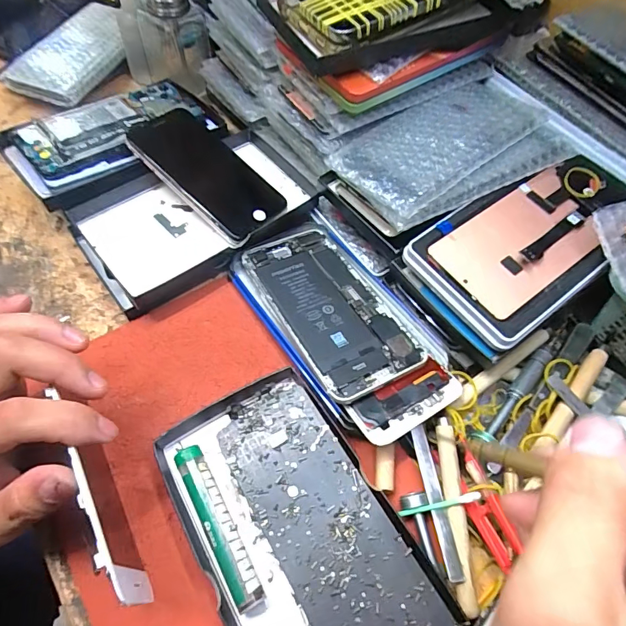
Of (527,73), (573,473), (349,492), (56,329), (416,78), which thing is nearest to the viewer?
(573,473)

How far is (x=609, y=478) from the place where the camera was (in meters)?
0.125

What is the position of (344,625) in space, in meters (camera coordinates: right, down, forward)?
(0.016, 0.164, 0.228)

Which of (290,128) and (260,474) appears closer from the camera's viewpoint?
(260,474)

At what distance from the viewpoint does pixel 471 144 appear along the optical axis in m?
0.325

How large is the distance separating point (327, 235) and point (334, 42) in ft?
0.461

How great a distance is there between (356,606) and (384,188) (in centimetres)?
25.9

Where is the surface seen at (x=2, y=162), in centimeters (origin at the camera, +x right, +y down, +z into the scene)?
(-28.6, -13.8, 40.0)

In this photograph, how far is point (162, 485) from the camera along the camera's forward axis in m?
0.273

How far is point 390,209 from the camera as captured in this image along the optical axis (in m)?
0.309

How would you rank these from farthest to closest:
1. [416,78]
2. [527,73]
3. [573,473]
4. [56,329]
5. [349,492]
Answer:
[527,73]
[416,78]
[349,492]
[56,329]
[573,473]

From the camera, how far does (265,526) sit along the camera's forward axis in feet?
0.830

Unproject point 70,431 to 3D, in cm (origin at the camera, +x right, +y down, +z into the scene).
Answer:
(-11.4, 5.6, 20.5)

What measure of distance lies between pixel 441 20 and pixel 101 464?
1.246ft

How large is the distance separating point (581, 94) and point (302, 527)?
38.7cm

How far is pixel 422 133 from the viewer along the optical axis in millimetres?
340

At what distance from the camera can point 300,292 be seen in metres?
0.333

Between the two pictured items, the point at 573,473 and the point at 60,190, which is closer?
the point at 573,473

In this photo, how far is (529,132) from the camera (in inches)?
13.40

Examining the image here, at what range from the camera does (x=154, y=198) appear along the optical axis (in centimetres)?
36.4

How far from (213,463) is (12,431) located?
11.7 cm

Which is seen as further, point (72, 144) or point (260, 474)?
point (72, 144)

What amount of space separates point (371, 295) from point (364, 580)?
0.187 metres
